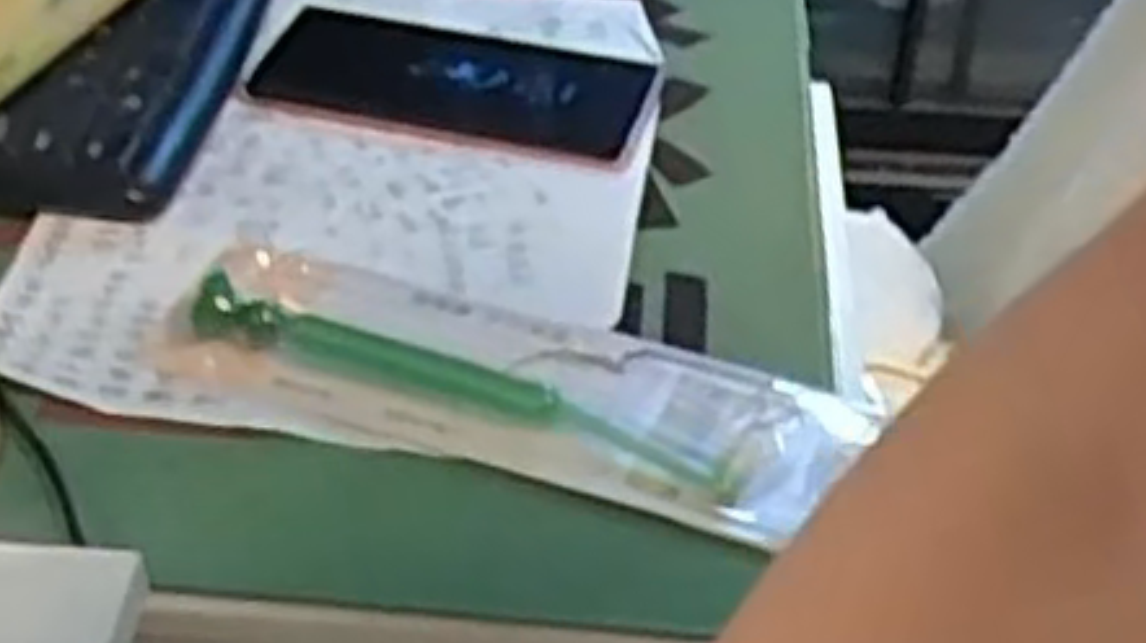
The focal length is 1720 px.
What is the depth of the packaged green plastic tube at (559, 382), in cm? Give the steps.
Opposite edges: (180, 295), (834, 483)
Real span parallel to the image plane ≈ 21.5 cm
Span in pixels = √((834 − 180)² + (483 − 295)²) = 680 px
Distance from the camera = focal length × real span / span in pixels = 1720 × 21.5 / 680 = 54.4 cm
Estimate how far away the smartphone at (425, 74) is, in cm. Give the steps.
Opposite edges: (263, 53), (643, 116)
Real span parallel to the image plane ≈ 15.4 cm
Span in pixels = √((643 − 263)² + (116 − 53)²) = 385 px
Distance from the camera = focal length × real span / span in pixels = 1720 × 15.4 / 385 = 68.8 cm
